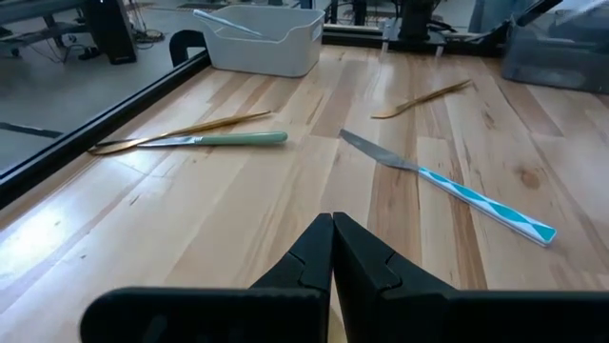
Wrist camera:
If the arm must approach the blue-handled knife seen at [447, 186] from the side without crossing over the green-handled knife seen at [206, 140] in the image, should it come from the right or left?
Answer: Right.
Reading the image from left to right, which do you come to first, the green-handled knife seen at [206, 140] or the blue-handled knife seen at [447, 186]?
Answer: The green-handled knife.
